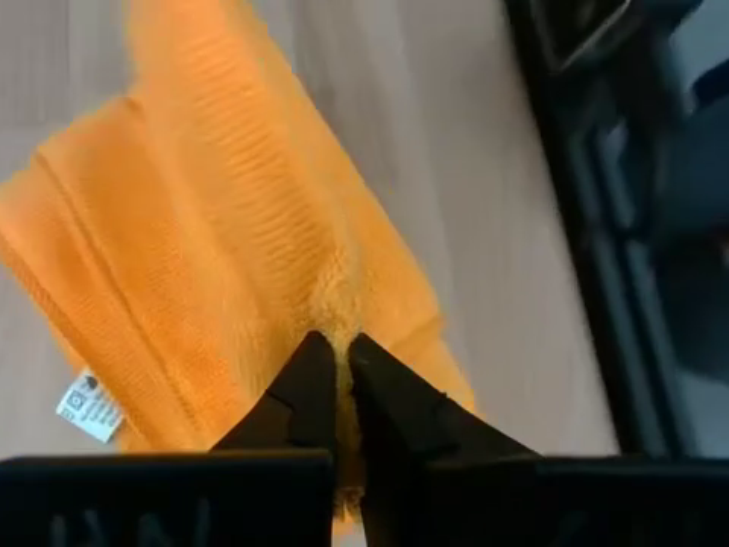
In this image, the depth of the white tag is roughly 171 millimetres.
